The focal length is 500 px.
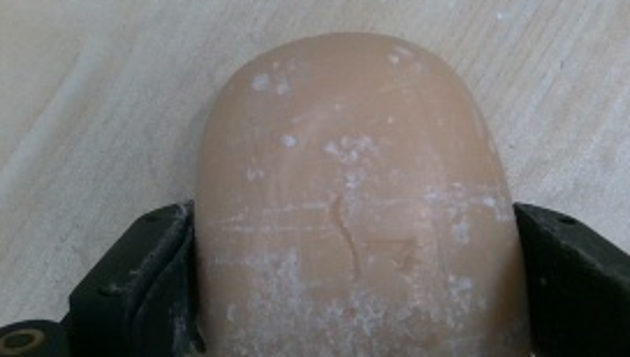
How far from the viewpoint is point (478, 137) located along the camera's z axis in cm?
8.1

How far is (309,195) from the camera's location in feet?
0.237

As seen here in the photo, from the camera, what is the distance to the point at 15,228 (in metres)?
0.107

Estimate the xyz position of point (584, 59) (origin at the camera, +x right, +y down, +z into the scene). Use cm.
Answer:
(6.0, -2.6, 11.4)

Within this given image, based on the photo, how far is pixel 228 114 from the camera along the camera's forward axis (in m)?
0.080

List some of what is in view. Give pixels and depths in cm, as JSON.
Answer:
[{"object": "peach-coloured soap bar", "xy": [355, 265], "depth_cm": 7.0}]

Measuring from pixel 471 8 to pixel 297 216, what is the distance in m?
0.072

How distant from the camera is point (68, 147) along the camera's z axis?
110mm

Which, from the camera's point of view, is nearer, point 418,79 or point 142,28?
point 418,79

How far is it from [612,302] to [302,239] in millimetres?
43

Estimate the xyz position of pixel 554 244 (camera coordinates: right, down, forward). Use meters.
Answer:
(0.037, 0.010, 0.078)

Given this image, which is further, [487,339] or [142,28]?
[142,28]

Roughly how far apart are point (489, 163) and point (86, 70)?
87mm

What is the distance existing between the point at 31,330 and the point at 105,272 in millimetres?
12

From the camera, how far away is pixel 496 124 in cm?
11.2

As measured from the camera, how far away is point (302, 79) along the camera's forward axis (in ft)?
0.256

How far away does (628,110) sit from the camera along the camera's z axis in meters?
0.112
